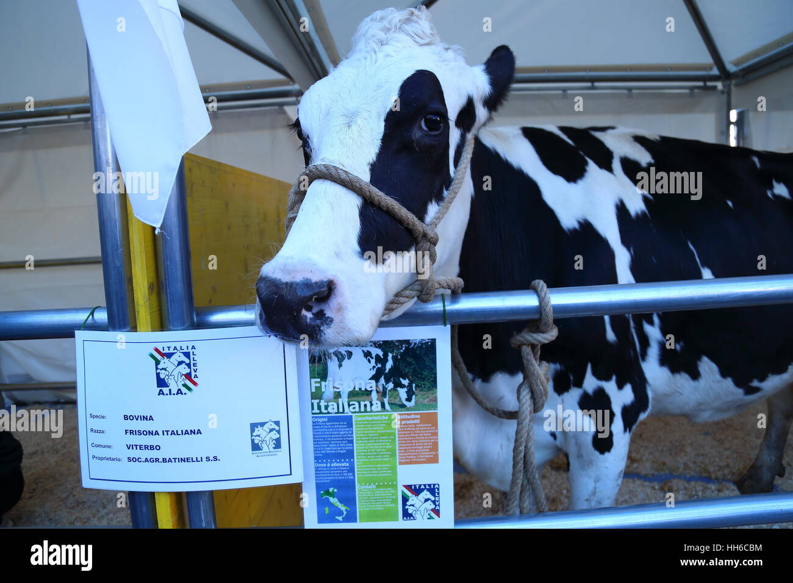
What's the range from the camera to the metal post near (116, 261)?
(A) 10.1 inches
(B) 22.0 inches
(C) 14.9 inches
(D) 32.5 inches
D
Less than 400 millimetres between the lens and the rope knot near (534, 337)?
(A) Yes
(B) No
B
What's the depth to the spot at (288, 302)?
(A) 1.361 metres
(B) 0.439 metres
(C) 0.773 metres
C
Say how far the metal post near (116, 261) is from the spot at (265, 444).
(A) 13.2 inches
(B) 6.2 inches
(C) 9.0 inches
A
